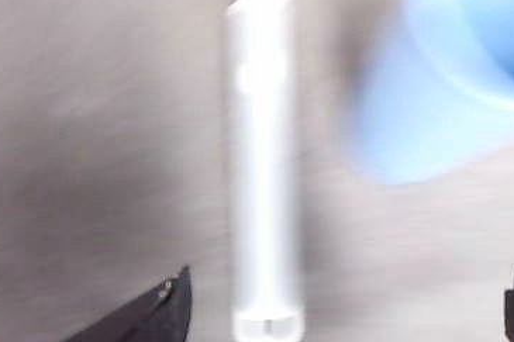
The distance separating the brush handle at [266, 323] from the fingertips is 15.1 cm.
